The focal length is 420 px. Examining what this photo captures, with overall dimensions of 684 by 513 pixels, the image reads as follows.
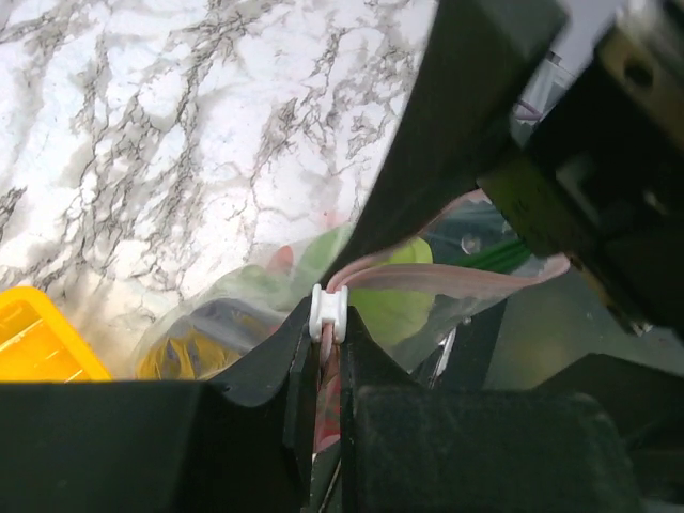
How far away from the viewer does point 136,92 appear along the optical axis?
18.23 inches

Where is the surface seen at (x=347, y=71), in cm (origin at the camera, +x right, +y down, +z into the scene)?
(0.4, -25.5, 55.9)

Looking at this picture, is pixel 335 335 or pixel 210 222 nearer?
pixel 335 335

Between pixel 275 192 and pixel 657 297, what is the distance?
0.42 metres

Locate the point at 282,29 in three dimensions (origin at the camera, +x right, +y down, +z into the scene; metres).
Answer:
(-0.082, -0.305, 0.546)

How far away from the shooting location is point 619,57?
0.08 meters

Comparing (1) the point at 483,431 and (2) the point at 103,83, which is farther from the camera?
(2) the point at 103,83

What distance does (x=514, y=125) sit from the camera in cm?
11.4

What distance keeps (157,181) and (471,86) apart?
43.0cm

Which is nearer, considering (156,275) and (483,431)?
(483,431)

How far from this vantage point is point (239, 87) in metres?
0.50

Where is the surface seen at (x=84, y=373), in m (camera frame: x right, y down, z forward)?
(-0.235, 0.101, 0.374)

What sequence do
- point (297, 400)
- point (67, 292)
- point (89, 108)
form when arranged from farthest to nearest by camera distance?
1. point (89, 108)
2. point (67, 292)
3. point (297, 400)

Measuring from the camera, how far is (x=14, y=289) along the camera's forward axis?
0.33 m

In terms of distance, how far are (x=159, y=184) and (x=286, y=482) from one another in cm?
43.1

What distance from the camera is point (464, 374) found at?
490 millimetres

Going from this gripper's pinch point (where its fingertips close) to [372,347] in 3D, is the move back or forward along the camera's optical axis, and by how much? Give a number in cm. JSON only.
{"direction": "back", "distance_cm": 5.0}

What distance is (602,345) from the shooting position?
1.843 feet

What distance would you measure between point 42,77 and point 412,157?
0.50 m

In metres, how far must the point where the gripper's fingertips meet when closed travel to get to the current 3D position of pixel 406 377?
0.07

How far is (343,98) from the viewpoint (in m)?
0.55

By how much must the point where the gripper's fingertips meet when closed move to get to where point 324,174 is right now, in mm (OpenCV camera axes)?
(-18, -124, 357)

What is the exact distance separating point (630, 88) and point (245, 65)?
0.51 metres

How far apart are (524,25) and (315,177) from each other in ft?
1.45

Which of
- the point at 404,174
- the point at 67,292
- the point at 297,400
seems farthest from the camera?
the point at 67,292

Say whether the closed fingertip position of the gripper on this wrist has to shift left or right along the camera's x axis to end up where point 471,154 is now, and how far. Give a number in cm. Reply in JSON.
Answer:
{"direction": "right", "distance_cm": 3.8}

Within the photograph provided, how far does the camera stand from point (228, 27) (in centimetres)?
52.2
